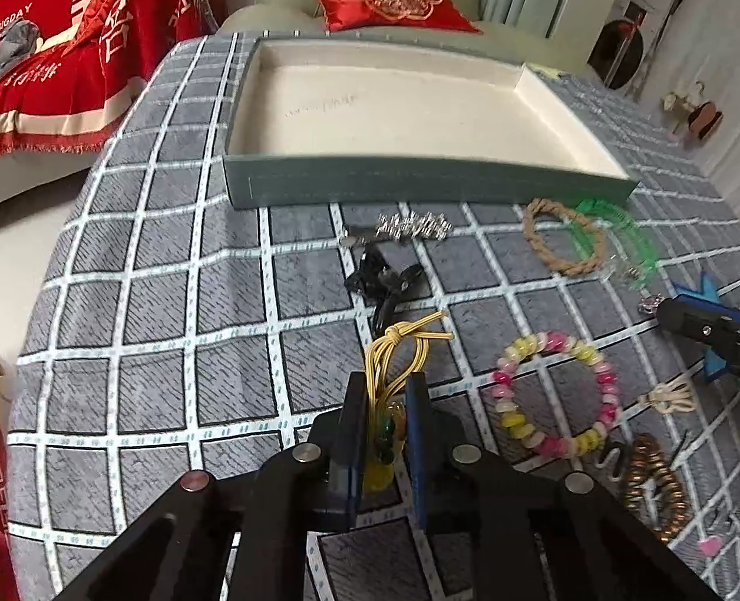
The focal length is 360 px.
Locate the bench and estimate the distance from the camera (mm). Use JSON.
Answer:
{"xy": [149, 299], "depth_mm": 153}

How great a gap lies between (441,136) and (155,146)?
0.689 feet

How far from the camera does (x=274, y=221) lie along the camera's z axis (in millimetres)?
187

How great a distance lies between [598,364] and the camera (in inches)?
6.24

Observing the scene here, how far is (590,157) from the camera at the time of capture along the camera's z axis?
0.263 metres

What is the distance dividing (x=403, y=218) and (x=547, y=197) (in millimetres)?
106

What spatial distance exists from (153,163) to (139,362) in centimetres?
14.0

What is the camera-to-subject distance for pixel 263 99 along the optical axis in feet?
0.818

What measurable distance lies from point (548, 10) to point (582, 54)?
0.946ft

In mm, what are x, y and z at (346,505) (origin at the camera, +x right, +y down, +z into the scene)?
(-5, 40, 63)

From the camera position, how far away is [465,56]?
0.310 metres

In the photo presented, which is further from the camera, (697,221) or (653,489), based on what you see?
(697,221)

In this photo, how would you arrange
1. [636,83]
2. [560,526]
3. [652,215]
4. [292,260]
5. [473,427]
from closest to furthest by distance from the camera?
[560,526], [473,427], [292,260], [652,215], [636,83]

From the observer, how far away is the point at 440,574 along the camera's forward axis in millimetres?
106

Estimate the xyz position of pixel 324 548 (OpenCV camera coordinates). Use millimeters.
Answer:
(-18, 90, 109)

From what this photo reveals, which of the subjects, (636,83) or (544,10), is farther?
(636,83)

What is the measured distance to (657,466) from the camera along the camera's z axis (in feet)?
0.412

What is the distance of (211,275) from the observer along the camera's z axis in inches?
6.45
